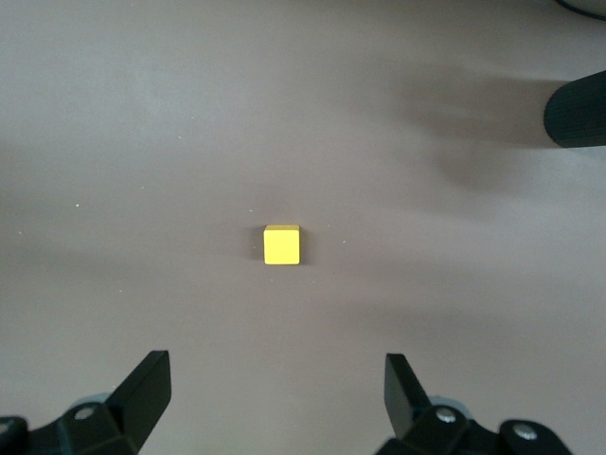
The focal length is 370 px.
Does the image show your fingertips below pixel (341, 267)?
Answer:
Yes.
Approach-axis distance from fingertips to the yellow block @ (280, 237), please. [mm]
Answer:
Still 354 millimetres.
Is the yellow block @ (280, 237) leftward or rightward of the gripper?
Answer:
Hmm, left.
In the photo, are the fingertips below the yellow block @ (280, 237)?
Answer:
Yes.
